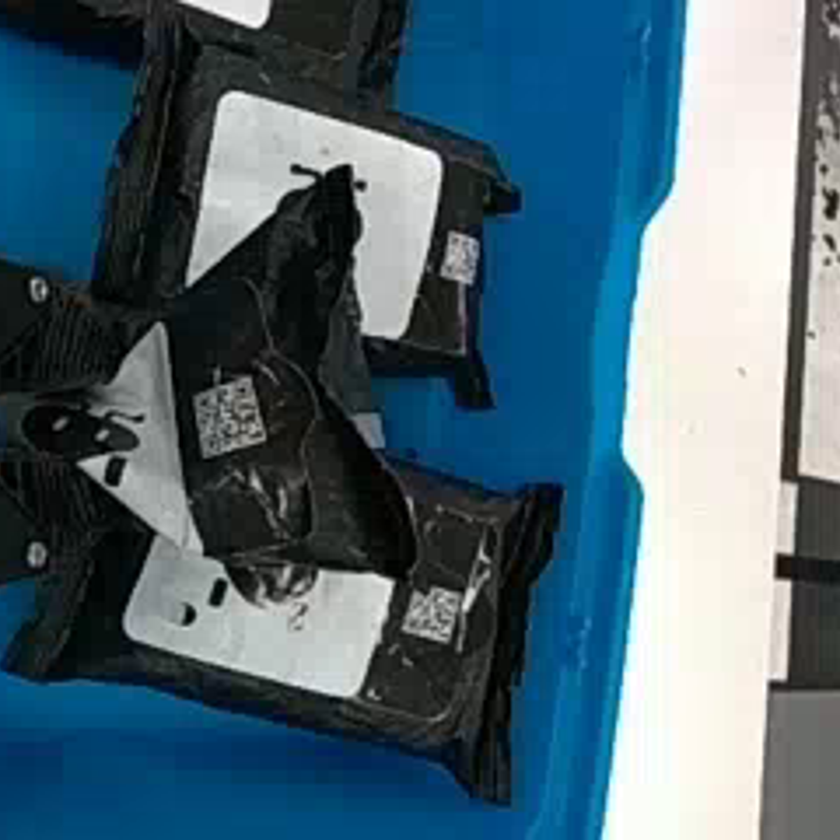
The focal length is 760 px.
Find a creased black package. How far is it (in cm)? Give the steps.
Location: (369, 656)
Endpoints: (78, 565), (523, 644)
Size in pixels = sqrt((523 - 78)^2 + (644 - 565)^2) = 452 px
True size ≈ 12.1 cm
Depth = focal length * true size / size in pixels = 760 * 12.1 / 452 = 20.3 cm
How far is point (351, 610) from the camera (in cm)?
19.3
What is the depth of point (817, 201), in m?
1.70
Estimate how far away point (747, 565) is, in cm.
34.8
